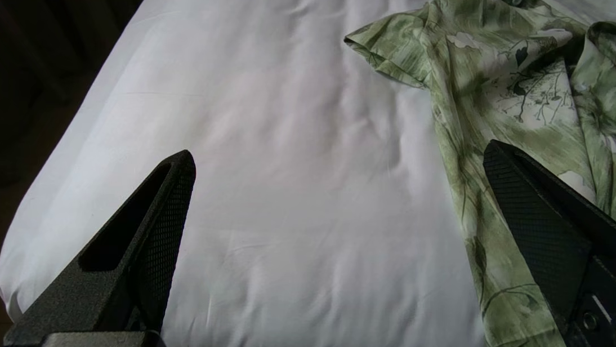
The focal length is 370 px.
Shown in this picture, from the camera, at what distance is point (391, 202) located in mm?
316

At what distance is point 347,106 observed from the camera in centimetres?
38.6

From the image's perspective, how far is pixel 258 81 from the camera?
1.276 ft

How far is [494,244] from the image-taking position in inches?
11.81

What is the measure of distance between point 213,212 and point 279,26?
28.2 cm

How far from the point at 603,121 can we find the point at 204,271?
41.9 centimetres

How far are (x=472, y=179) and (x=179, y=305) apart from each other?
25.8 cm

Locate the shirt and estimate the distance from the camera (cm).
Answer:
(509, 79), 41.7 cm

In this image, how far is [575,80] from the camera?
0.426m

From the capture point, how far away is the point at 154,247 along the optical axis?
0.096 meters

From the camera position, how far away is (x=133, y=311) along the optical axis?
85 millimetres

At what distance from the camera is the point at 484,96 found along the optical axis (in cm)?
40.2

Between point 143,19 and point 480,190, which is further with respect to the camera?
point 143,19

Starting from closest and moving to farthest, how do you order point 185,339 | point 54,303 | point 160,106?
point 54,303
point 185,339
point 160,106

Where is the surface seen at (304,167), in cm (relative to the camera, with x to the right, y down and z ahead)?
(-0.4, -0.5, 32.8)

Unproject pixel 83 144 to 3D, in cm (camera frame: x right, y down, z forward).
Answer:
(-19.3, -2.5, 31.0)

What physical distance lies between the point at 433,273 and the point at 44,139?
3.821 feet

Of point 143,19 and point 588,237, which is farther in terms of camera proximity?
point 143,19
